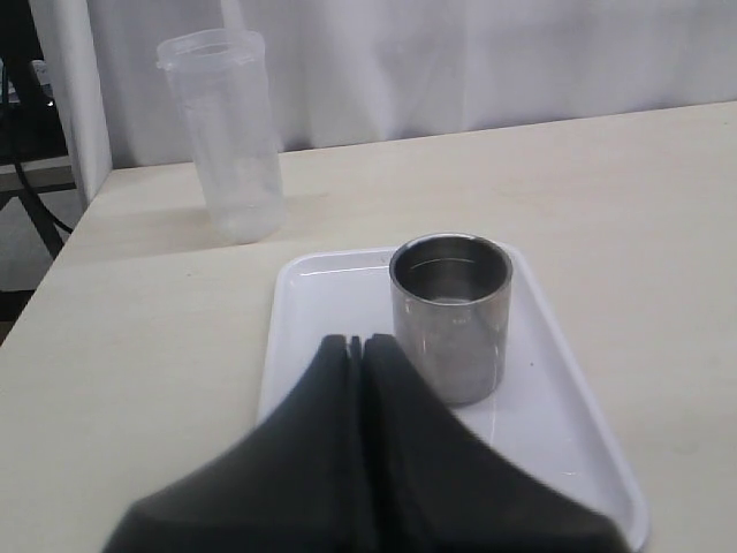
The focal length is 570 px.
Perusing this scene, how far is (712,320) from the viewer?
1.247 feet

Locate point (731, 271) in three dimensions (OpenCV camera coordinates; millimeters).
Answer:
(270, 15, 423)

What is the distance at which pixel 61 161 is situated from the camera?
71.2cm

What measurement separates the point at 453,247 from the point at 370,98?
0.344m

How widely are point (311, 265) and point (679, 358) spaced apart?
0.878 ft

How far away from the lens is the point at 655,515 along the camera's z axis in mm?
272

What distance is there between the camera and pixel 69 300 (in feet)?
1.505

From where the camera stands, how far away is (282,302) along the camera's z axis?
16.65 inches

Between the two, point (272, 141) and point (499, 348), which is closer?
point (499, 348)

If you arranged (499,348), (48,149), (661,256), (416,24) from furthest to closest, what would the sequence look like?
(48,149) > (416,24) > (661,256) > (499,348)

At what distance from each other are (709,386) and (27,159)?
0.760 m

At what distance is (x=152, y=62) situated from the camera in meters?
0.605

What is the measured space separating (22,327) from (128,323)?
82mm

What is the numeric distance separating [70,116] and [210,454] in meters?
0.436

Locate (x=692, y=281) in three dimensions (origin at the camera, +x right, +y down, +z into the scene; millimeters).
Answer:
(237, 22, 416)

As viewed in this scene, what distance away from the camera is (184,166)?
667 mm

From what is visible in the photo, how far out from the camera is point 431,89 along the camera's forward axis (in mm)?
658

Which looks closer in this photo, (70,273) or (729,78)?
(70,273)

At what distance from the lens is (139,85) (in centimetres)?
61.9

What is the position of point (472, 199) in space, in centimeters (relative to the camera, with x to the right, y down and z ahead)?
(10.2, -4.9, 54.4)

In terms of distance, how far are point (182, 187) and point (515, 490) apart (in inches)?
23.82

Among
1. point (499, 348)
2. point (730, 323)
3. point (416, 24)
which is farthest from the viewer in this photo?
point (416, 24)
